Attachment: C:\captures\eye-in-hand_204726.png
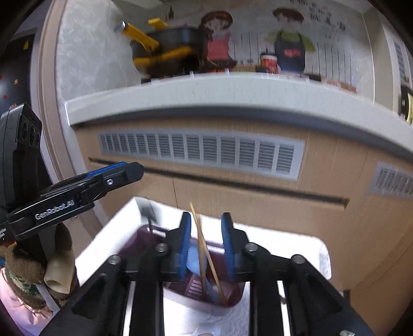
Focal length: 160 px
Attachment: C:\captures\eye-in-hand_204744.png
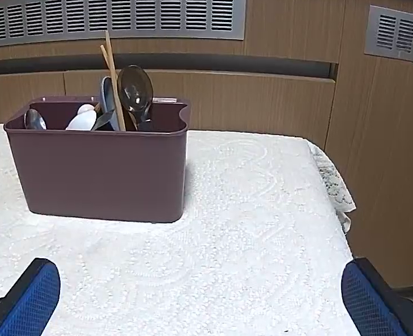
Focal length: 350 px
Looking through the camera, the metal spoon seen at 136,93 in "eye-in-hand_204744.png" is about 14 inches away.
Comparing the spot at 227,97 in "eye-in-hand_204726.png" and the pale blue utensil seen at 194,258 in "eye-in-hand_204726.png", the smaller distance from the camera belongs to the pale blue utensil seen at 194,258 in "eye-in-hand_204726.png".
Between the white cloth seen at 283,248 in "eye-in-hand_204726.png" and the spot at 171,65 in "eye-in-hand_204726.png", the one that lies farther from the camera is the spot at 171,65 in "eye-in-hand_204726.png".
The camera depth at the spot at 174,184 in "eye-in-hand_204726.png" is 16 inches.
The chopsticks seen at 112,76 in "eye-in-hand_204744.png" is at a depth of 14 inches.
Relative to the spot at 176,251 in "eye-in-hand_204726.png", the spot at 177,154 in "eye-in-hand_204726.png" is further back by 11 inches.
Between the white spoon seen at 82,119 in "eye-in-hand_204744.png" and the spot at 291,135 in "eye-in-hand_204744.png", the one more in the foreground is the white spoon seen at 82,119 in "eye-in-hand_204744.png".
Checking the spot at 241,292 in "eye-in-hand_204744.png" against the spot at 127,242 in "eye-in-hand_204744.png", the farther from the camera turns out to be the spot at 127,242 in "eye-in-hand_204744.png".
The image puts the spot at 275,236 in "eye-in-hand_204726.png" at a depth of 13 inches.
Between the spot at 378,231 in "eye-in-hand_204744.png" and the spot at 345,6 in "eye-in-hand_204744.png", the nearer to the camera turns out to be the spot at 345,6 in "eye-in-hand_204744.png".
